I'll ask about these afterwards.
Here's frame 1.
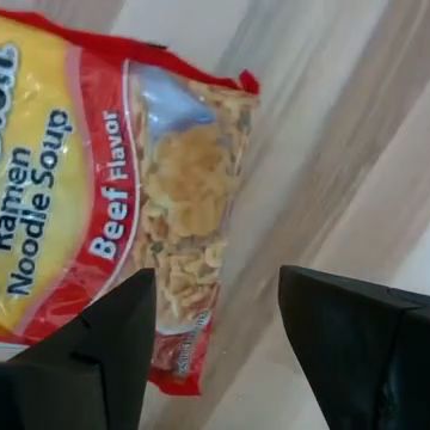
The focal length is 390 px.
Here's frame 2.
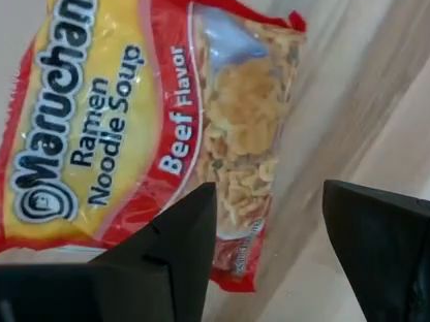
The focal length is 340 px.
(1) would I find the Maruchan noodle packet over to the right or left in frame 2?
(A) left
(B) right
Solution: A
